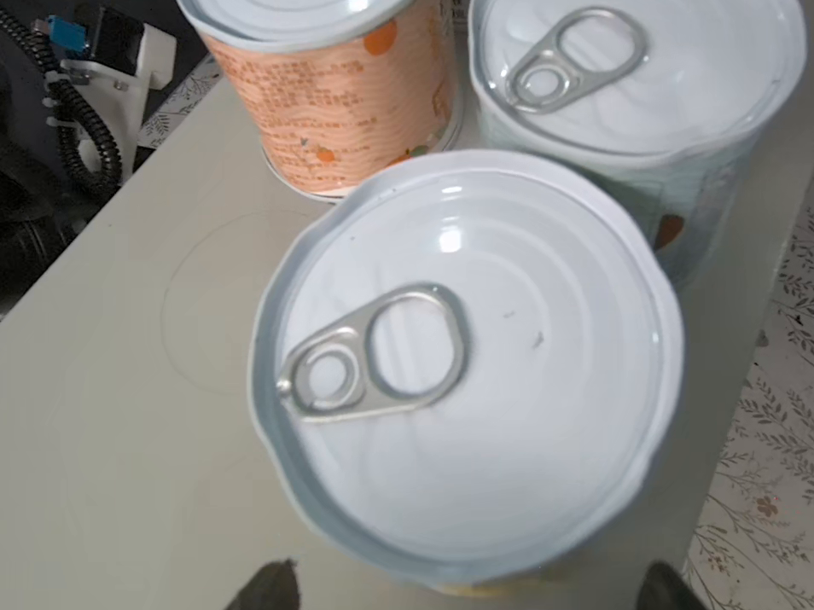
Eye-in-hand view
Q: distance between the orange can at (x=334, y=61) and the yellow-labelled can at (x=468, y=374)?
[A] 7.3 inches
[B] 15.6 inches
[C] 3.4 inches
[C]
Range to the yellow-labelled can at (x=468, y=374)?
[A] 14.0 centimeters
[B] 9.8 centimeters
[B]
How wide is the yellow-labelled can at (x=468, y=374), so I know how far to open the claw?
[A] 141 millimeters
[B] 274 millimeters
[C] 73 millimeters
[C]
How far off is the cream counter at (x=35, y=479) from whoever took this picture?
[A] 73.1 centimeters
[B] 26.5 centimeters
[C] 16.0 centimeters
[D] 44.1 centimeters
[C]
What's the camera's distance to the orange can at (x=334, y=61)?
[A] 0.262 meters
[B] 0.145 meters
[B]
